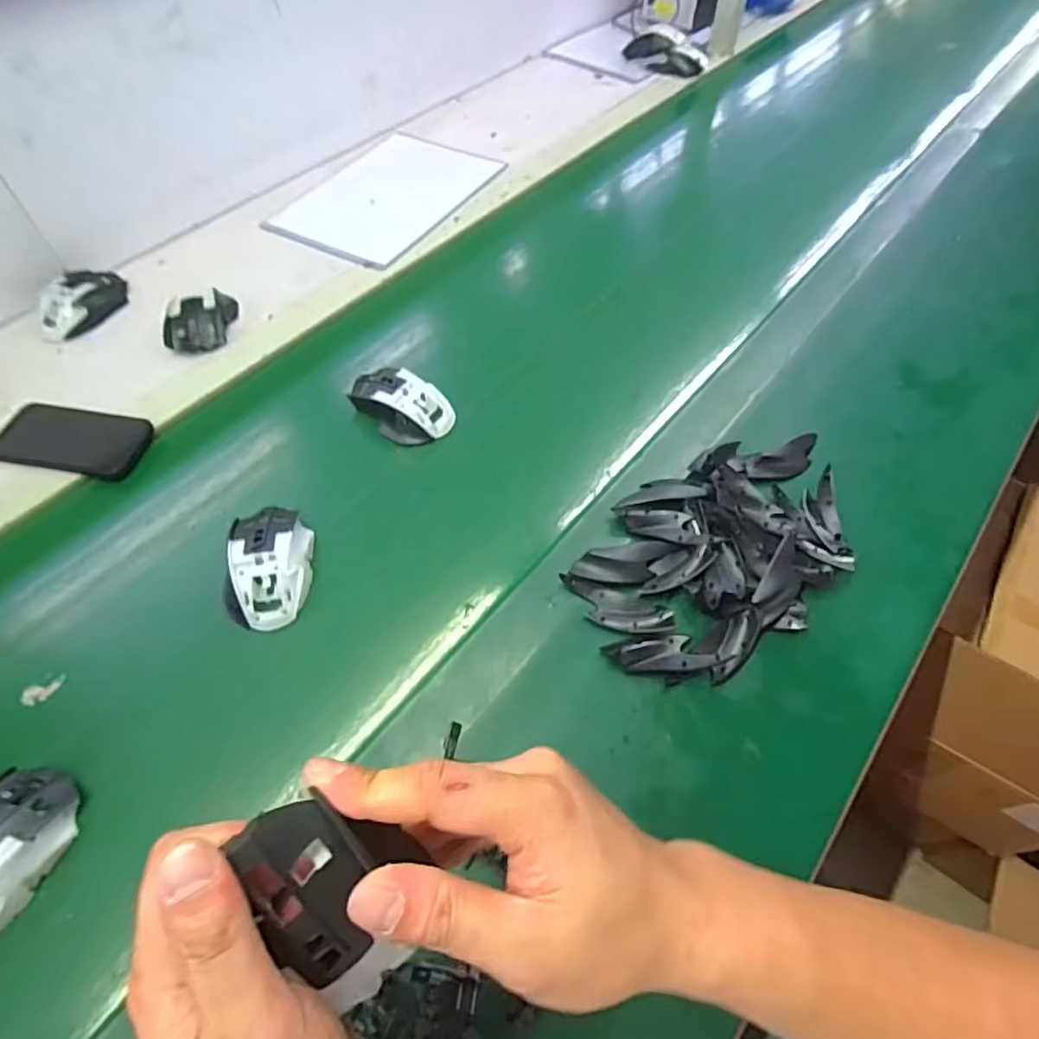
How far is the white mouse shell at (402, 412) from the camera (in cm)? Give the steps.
Edges: (367, 372), (438, 440)
Real size: about 10.4 cm
Size in pixels = sqrt((438 - 367)^2 + (440 - 372)^2) = 98 px
Focal length: about 610 px
Distance = focal length * real size / size in pixels = 610 * 10.4 / 98 = 64.7 cm
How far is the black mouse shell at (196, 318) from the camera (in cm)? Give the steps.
Edges: (163, 320), (237, 320)
Real size: about 8.5 cm
Size in pixels = 237 - 163 = 74 px
Distance = focal length * real size / size in pixels = 610 * 8.5 / 74 = 70.1 cm
